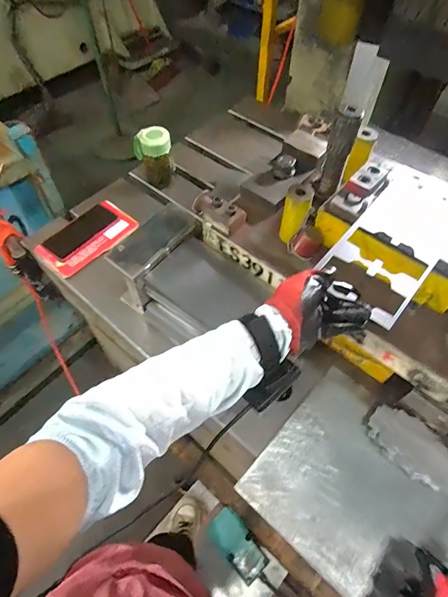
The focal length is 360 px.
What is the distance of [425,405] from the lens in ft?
1.752

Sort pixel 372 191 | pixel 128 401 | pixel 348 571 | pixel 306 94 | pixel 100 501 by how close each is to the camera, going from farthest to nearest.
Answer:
pixel 306 94, pixel 372 191, pixel 348 571, pixel 128 401, pixel 100 501

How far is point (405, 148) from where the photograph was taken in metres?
1.325

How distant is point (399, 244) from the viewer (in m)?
0.511

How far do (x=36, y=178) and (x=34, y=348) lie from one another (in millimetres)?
771

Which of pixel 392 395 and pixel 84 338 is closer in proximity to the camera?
pixel 392 395

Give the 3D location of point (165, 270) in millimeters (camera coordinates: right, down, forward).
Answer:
(-101, -49, 629)

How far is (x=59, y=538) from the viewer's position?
236 mm

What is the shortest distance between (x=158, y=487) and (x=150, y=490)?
4.5cm

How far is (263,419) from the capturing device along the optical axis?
23.21 inches

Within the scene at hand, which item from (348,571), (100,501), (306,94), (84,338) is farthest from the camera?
(84,338)

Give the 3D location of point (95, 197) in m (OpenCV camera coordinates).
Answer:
(-0.316, -0.249, 0.893)

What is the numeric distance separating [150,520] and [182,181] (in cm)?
110.1

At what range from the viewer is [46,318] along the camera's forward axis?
148.3 centimetres

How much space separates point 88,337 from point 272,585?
115.5 centimetres

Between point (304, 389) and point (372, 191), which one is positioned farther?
point (304, 389)

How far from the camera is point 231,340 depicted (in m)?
0.372

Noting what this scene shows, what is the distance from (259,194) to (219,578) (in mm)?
1171

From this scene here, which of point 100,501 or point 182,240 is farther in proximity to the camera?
point 182,240

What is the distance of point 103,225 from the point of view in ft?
2.643

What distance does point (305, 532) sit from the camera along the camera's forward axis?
503mm

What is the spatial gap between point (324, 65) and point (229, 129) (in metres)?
0.291

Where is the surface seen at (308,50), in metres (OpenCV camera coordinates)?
(0.219, -0.640, 0.938)
